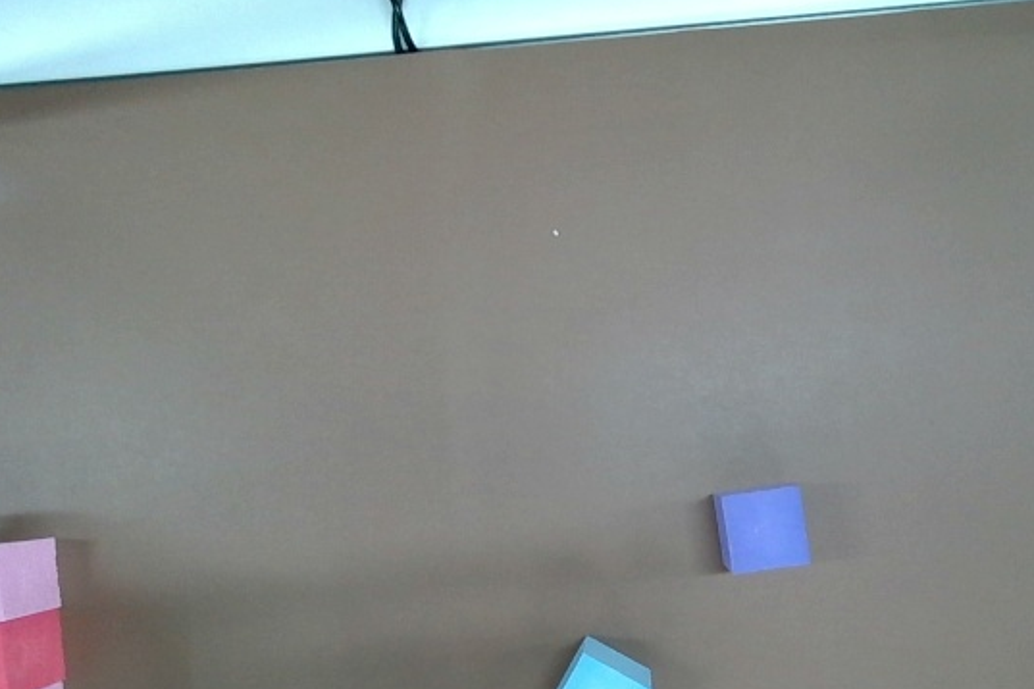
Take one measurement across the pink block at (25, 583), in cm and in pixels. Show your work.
True size ≈ 5.9 cm
Edges: (21, 541), (28, 614)
Apparent size = √((28 − 21)² + (614 − 541)²) = 73 px
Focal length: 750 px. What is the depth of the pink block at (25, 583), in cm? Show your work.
Depth = focal length × true size ÷ apparent size = 750 × 5.9 ÷ 73 = 60.6 cm
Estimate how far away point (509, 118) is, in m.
0.621
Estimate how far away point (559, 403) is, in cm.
61.9
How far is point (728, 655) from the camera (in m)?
0.615
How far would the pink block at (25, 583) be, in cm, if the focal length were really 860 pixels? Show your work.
Depth = focal length × true size ÷ apparent size = 860 × 5.9 ÷ 73 = 69.5 cm
